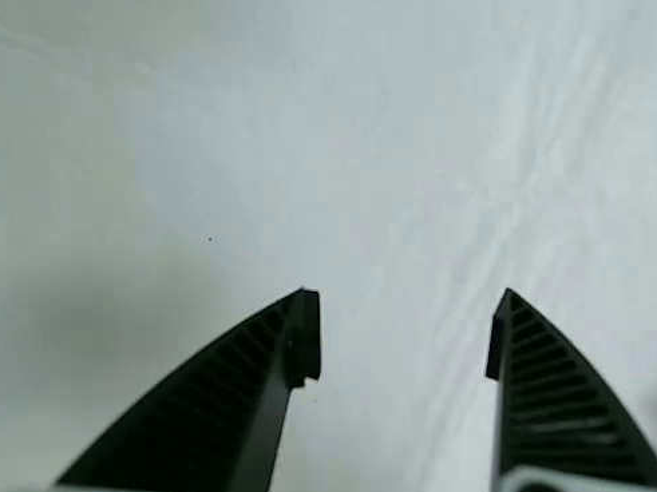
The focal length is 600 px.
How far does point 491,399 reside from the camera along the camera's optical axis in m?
0.24

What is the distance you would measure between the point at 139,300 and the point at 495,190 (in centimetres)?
14.9

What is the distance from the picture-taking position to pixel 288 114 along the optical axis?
0.23m

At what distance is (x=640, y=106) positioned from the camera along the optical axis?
21.3cm

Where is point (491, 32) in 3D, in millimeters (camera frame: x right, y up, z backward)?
(59, 77, -213)

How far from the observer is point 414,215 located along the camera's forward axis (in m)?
0.23

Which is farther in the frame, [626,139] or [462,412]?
[462,412]

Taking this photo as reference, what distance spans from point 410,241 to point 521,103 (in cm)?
6.6

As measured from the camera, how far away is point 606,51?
210 millimetres

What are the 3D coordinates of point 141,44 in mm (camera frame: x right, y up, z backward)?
(-71, 76, -229)

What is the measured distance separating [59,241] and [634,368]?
235mm

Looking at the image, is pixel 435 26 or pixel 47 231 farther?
pixel 47 231

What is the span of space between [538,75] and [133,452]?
0.19 metres

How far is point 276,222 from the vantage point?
23.8cm

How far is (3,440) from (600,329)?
25.6 cm

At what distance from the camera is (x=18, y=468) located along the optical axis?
27.6 centimetres

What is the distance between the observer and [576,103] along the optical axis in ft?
0.71

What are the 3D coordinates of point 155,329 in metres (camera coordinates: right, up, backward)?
(-0.071, -0.034, -0.254)

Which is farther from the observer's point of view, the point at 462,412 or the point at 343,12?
the point at 462,412

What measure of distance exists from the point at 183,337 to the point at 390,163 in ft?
0.36

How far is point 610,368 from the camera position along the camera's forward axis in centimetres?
23.7
